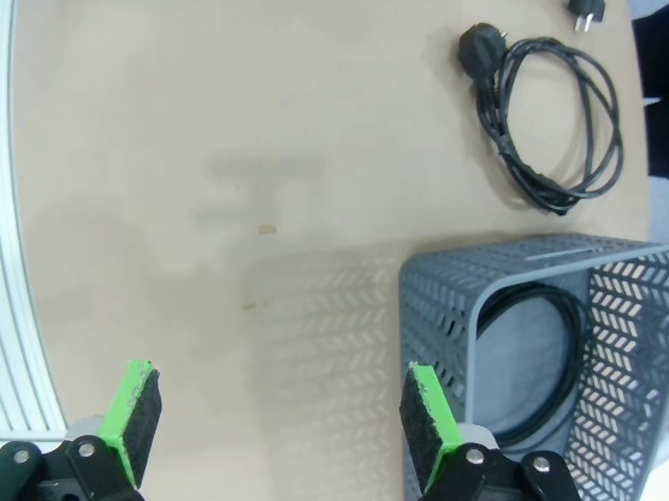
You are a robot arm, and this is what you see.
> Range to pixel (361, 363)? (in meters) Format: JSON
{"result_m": 0.343}
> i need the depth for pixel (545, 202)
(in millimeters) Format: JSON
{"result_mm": 336}
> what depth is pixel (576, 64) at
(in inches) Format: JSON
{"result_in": 13.3}
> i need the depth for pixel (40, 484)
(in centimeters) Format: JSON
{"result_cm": 7.1}
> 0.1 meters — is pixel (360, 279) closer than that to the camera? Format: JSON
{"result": false}
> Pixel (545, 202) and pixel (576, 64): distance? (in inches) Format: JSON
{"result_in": 5.6}
